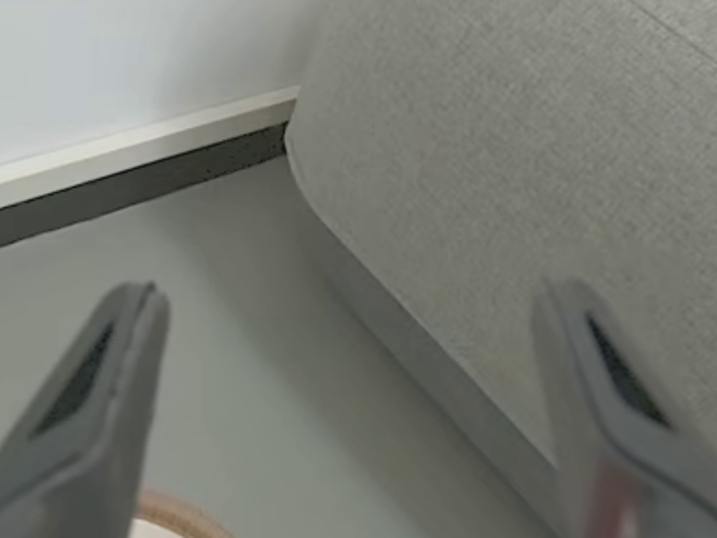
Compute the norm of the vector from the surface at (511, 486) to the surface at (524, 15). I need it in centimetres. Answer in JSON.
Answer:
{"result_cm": 31.9}
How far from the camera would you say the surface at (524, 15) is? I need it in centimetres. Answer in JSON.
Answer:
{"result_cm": 44.1}
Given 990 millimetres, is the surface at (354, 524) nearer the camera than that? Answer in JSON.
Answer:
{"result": true}
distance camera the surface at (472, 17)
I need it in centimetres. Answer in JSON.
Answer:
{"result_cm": 45.6}
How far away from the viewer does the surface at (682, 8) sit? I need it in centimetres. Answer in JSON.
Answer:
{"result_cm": 41.5}
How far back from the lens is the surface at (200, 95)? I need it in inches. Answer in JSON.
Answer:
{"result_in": 26.1}
